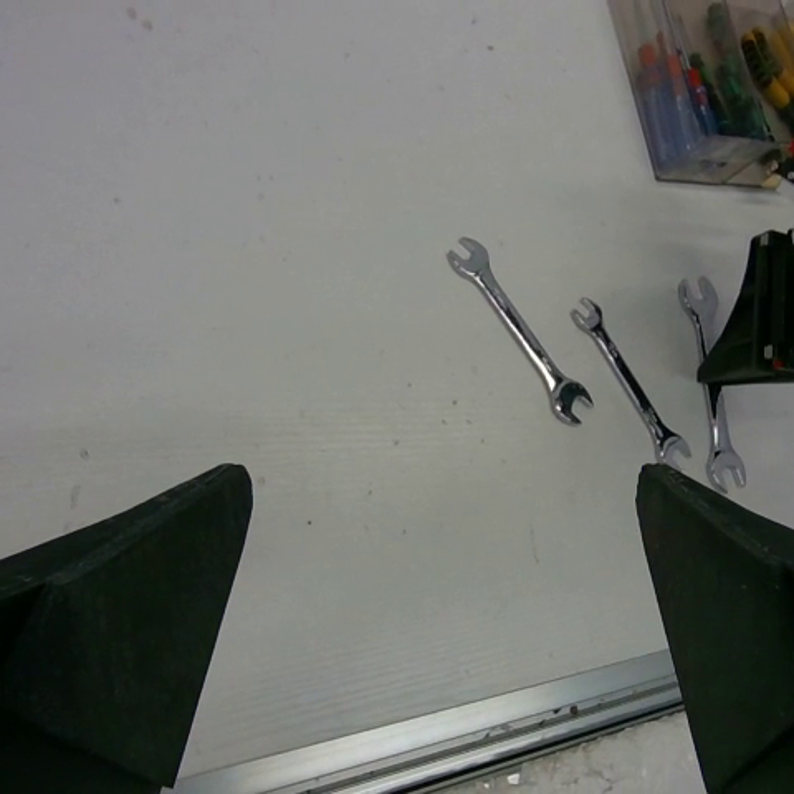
1. tcp to the big wrench seen at (x=564, y=392) along the approach axis, how far
A) 3.8 in
B) 8.4 in
B) 8.4 in
2. If the gripper were to line up with the big wrench seen at (x=564, y=392), would it shift left or right?
A) right
B) left
A) right
